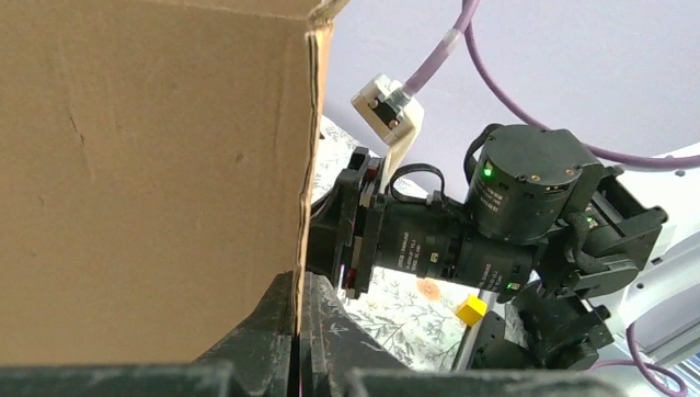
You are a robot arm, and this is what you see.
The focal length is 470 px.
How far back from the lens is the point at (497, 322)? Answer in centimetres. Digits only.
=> 60.7
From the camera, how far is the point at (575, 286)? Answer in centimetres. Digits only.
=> 33.3
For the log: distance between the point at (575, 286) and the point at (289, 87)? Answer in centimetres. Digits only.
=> 28.9
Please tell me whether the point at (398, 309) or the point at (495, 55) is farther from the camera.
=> point at (495, 55)
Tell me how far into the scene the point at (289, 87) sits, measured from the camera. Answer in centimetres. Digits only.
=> 11.6
